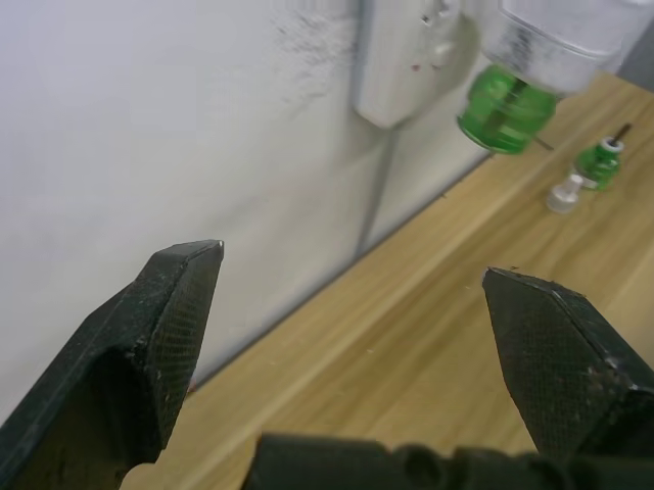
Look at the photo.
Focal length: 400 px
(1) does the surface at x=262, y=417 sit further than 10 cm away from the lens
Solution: Yes
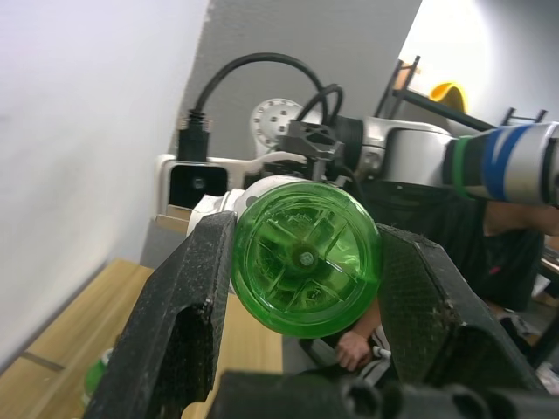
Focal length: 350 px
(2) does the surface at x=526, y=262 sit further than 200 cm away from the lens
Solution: No
